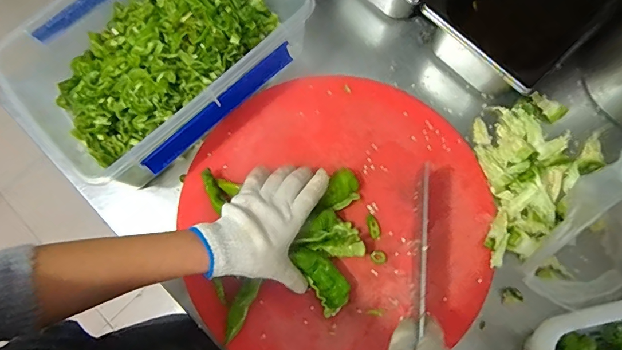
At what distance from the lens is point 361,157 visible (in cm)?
55.9

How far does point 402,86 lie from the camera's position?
0.61m

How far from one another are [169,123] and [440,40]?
1.290ft

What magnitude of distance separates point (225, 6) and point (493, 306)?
52.8cm

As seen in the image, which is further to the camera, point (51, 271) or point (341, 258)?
point (341, 258)

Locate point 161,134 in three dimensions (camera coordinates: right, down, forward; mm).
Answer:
(-172, -47, 469)

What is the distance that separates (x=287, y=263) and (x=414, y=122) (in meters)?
0.26

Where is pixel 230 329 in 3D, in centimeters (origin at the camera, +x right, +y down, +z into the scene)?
(-9.9, 18.8, 49.1)

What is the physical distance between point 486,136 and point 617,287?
9.11 inches

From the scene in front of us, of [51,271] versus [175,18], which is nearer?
[51,271]

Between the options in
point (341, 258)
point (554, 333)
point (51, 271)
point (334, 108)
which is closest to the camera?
point (51, 271)

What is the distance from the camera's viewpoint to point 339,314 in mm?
510

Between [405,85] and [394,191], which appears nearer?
[394,191]

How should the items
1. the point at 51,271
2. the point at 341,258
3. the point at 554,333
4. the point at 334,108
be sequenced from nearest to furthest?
the point at 51,271, the point at 554,333, the point at 341,258, the point at 334,108

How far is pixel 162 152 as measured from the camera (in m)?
0.49

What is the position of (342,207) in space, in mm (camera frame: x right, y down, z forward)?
(41, 42, 532)

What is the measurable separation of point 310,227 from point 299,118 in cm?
15.8

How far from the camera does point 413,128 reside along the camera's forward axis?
0.57 meters

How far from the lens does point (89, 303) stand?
0.37 metres

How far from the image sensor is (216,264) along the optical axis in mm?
413

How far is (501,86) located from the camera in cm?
58.3

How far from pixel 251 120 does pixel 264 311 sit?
10.05 inches

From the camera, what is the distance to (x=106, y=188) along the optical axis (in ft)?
1.86
